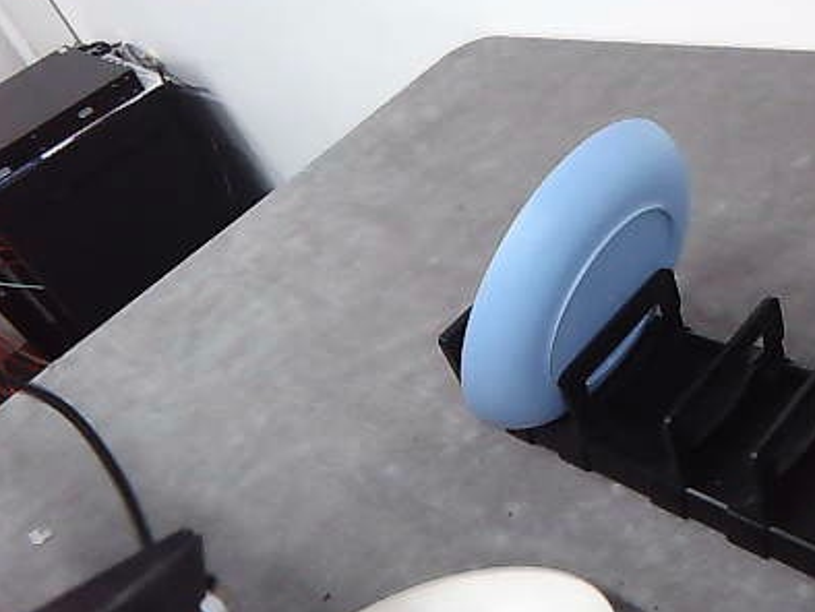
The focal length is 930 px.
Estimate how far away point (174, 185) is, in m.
1.788
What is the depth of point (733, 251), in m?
0.681
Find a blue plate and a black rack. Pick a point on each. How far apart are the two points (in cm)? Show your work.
Blue plate: at (602, 222), depth ≈ 47.9 cm
Black rack: at (764, 449), depth ≈ 45.4 cm
Gap in the image plane ≈ 13.7 cm
Depth gap = 47.9 − 45.4 = 2.5 cm
Straight-line distance = √(gap in the image plane² + depth gap²) = √(13.7² + 2.5²) = 13.9 cm
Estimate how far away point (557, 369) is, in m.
0.518
